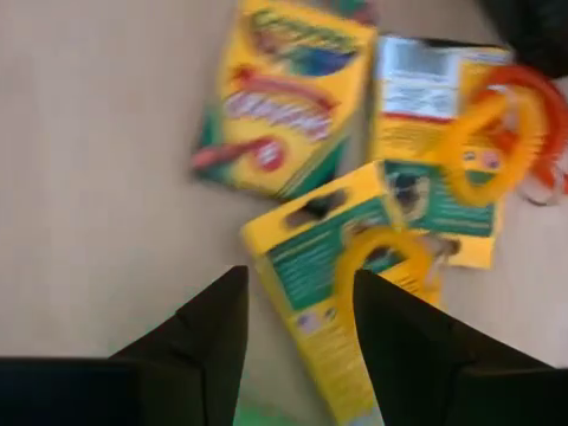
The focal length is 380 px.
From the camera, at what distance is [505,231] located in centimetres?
22.6

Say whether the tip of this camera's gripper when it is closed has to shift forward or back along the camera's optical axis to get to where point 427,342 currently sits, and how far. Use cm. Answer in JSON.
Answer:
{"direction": "back", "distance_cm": 4.2}

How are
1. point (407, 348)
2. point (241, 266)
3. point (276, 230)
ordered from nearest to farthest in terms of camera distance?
1. point (407, 348)
2. point (241, 266)
3. point (276, 230)

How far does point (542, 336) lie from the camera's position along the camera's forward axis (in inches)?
8.71

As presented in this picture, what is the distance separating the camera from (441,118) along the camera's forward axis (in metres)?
0.206

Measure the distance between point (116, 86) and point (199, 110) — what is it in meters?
0.048

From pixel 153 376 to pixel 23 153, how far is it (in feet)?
0.678

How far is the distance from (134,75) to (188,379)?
200 mm

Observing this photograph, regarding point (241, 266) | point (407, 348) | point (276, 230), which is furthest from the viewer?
point (276, 230)

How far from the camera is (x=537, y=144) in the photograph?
0.207 meters

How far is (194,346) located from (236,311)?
1.9 centimetres

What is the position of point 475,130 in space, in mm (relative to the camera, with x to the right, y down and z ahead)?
(99, -43, 205)

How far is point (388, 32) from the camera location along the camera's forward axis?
0.757ft

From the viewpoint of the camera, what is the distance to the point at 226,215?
0.206 meters

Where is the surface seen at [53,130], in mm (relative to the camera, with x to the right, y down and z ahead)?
(-125, -44, 200)

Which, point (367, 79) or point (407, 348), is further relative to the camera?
point (367, 79)

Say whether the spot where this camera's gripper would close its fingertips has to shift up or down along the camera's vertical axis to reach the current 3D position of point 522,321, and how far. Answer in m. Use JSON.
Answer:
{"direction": "down", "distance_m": 0.040}

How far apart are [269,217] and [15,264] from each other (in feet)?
0.438

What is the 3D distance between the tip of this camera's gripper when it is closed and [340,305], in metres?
0.081

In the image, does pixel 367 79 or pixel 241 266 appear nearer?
pixel 241 266

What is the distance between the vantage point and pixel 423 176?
0.665 ft

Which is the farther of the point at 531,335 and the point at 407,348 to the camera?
the point at 531,335

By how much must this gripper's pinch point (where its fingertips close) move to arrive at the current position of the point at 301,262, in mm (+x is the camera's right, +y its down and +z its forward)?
(4, 3, 73)

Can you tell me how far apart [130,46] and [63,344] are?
0.541ft

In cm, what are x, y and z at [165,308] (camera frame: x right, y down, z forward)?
(-6.2, 5.0, 19.6)

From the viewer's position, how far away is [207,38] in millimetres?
217

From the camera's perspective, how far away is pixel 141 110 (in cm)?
20.7
